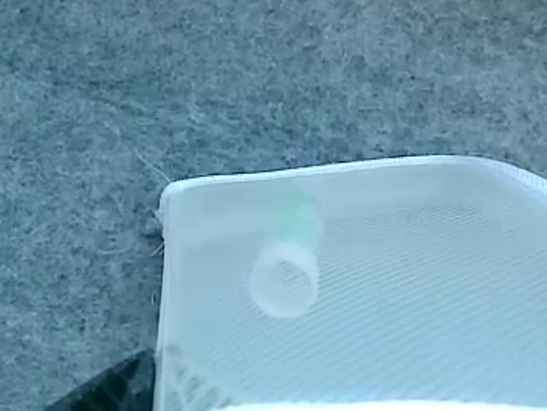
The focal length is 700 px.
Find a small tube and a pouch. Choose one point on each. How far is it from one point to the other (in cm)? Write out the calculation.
Small tube: at (285, 270), depth ≈ 24.4 cm
Pouch: at (426, 300), depth ≈ 24.1 cm
Difference across the image ≈ 4.9 cm
Depth difference = 24.4 - 24.1 = 0.3 cm
Straight-line distance = √(difference across the image² + depth difference²) = √(4.9² + 0.3²) = 4.9 cm
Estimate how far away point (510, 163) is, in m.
0.263
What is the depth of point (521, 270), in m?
0.239
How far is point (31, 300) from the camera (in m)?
0.269
